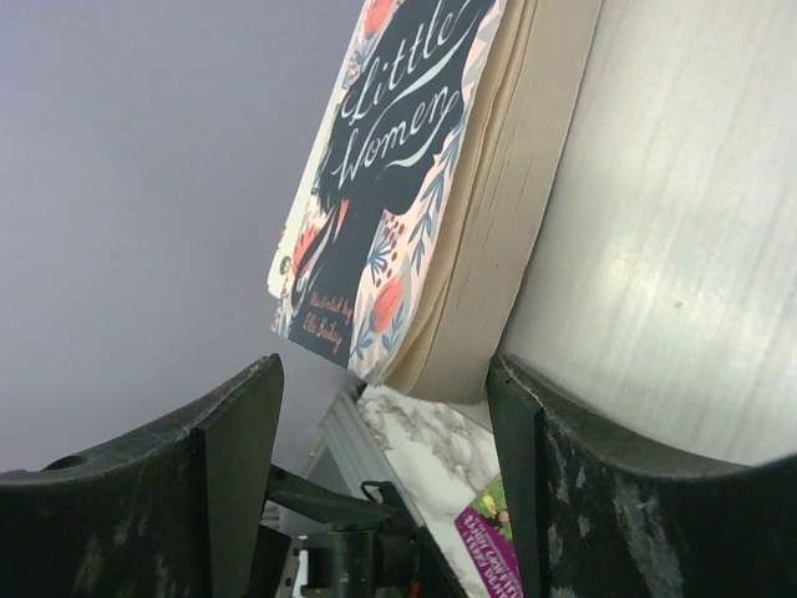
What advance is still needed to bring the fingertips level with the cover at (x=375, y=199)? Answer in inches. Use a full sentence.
Only counting the approach direction, the cover at (x=375, y=199) is forward of the fingertip plane by 2.4 inches.
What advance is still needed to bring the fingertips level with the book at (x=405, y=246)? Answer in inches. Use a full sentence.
Only counting the approach direction, the book at (x=405, y=246) is forward of the fingertip plane by 1.1 inches.
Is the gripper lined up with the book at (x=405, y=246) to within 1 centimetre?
No.
